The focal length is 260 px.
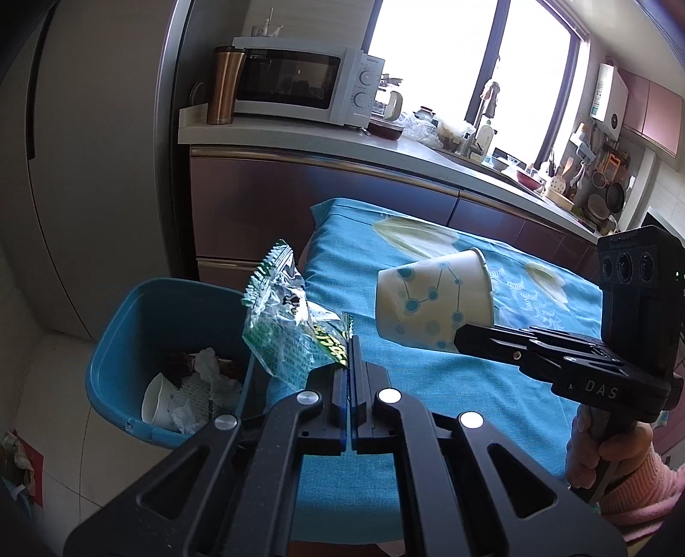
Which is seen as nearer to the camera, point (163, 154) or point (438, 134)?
point (163, 154)

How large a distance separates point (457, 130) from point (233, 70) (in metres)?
0.945

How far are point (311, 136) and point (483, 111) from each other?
2.492 feet

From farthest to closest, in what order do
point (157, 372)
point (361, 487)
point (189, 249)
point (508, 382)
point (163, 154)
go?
1. point (189, 249)
2. point (163, 154)
3. point (157, 372)
4. point (508, 382)
5. point (361, 487)

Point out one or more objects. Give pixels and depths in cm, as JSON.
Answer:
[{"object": "worktop", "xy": [428, 385], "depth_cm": 20.7}, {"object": "wrapper", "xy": [282, 330], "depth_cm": 8.9}, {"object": "bin", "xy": [141, 325], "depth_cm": 27.0}]

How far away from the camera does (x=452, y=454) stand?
2.49 inches

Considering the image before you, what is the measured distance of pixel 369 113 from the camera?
69.0 centimetres

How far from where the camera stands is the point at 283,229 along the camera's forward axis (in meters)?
0.675

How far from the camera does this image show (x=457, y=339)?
148 millimetres

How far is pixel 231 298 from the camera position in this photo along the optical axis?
30.4 centimetres

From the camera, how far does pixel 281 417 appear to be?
70mm

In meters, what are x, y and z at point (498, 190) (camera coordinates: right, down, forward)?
(0.471, -0.267, 0.680)

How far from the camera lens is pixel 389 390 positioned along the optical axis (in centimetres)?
8.3

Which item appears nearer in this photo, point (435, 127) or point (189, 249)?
point (189, 249)

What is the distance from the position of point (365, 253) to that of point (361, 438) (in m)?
0.288

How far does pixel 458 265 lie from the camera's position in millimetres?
169

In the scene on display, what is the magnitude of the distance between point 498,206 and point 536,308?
1.616 ft

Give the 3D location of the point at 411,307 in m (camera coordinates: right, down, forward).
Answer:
(0.043, 0.020, 0.167)
